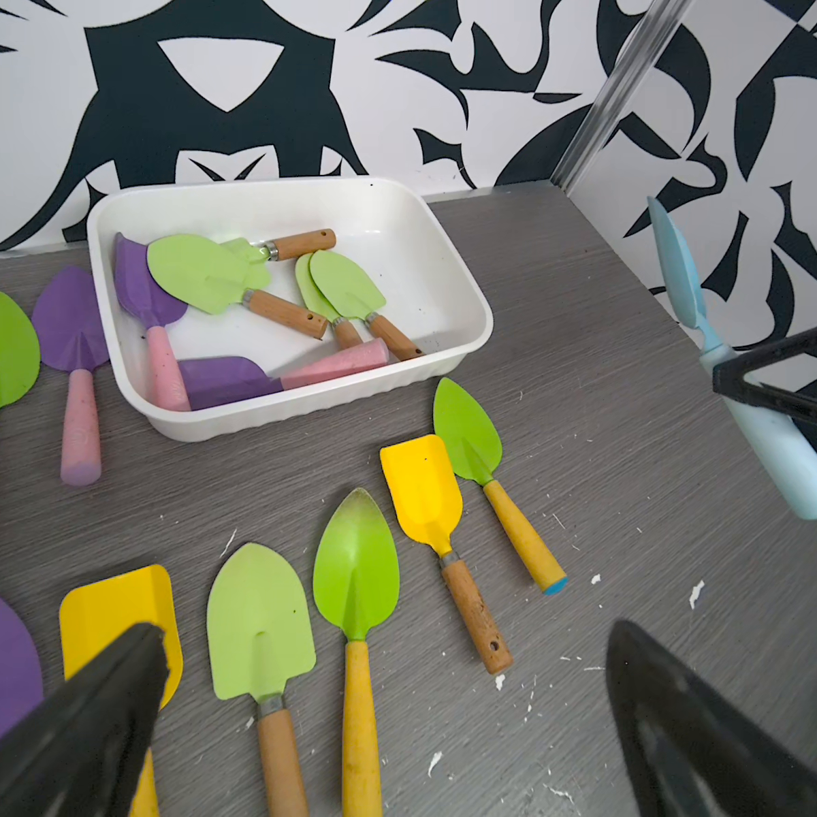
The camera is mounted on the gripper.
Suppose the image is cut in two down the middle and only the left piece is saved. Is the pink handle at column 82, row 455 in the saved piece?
Yes
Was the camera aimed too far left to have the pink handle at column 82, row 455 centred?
No
